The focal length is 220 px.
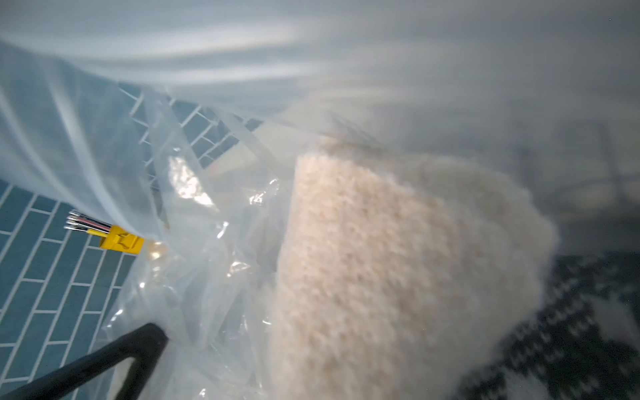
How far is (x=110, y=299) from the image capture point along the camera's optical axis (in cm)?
63.2

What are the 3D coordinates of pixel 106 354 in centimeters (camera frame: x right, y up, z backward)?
(-9.6, -6.0, -9.9)

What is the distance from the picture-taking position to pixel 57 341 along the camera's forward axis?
543 mm

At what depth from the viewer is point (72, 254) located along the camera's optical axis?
599 mm

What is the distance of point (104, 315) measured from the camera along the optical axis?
61.5 centimetres

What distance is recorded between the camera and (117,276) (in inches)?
25.88

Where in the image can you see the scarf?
(398, 260)

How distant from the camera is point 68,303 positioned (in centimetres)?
57.2

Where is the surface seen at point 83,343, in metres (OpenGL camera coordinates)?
(-0.618, -0.323, -0.575)

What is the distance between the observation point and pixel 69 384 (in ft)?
0.295
